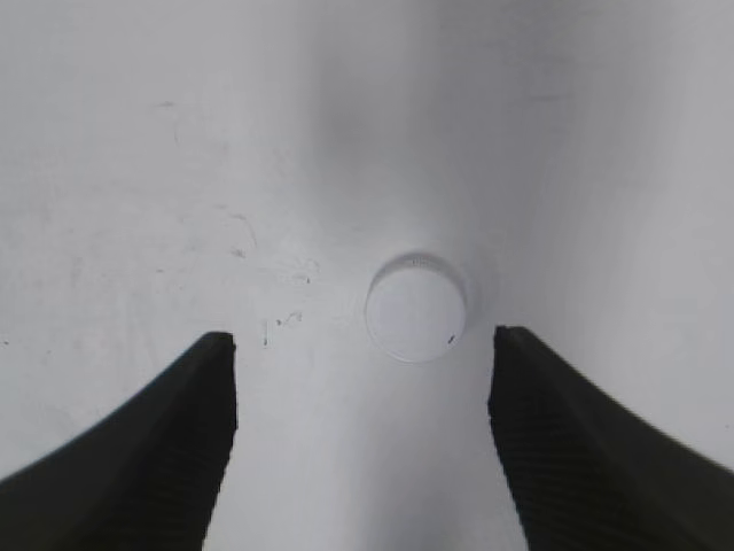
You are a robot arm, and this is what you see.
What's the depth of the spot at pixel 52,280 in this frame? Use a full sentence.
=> From the viewpoint of this photo, the spot at pixel 52,280 is 23.9 cm away.
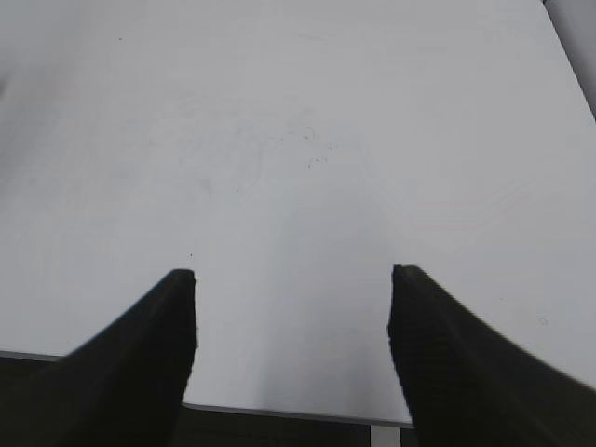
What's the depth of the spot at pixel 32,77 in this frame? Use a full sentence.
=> From the viewpoint of this photo, the spot at pixel 32,77 is 51.2 cm away.
